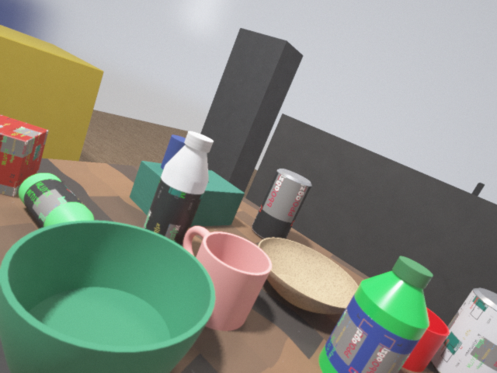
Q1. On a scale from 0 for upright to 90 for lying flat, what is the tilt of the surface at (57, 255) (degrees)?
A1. 11

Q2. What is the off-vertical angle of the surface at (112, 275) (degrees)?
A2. 16

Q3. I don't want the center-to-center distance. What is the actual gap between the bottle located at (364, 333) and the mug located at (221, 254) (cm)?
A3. 8.2

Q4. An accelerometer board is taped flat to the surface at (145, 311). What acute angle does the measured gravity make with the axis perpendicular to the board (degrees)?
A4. 0

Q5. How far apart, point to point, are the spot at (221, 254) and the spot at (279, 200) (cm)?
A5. 20.1

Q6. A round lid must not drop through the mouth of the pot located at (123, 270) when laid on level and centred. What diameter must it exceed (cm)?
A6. 13.4

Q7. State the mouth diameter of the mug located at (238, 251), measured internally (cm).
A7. 6.9

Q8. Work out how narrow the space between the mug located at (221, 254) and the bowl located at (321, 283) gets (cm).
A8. 2.6

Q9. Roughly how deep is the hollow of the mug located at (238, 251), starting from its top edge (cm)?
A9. 6.0

